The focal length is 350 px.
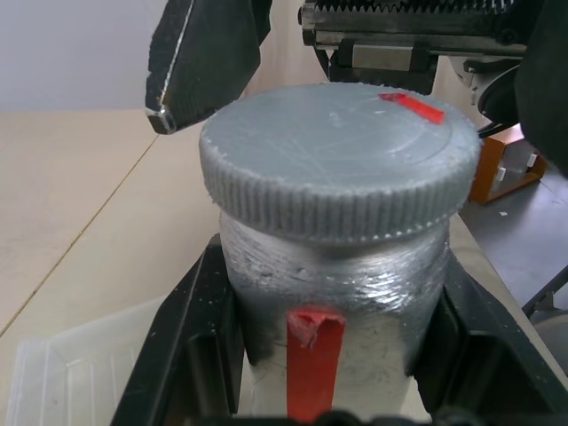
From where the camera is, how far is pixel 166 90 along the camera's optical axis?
61mm

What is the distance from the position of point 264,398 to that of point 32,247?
34.8 cm

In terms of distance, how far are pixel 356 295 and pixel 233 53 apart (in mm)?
59

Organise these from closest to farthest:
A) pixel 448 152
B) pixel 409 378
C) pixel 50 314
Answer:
pixel 448 152 < pixel 409 378 < pixel 50 314

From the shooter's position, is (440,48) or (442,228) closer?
(442,228)

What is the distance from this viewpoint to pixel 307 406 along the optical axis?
0.237 ft

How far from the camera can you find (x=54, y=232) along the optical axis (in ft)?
1.156

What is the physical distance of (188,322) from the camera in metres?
0.061

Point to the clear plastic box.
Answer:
(75, 374)

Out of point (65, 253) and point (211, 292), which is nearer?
point (211, 292)

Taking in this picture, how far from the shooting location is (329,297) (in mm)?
56

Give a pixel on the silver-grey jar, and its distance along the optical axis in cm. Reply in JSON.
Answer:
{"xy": [355, 294], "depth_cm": 5.6}

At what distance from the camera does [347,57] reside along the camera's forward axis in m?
0.108

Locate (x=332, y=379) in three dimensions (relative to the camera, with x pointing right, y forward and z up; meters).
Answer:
(0.009, 0.066, -0.031)

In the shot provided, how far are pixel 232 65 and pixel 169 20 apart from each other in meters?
0.017

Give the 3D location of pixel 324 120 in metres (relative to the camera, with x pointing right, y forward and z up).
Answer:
(0.007, 0.061, 0.017)

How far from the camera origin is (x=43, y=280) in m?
0.295

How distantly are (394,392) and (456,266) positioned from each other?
3.0 cm

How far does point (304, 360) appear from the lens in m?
0.063
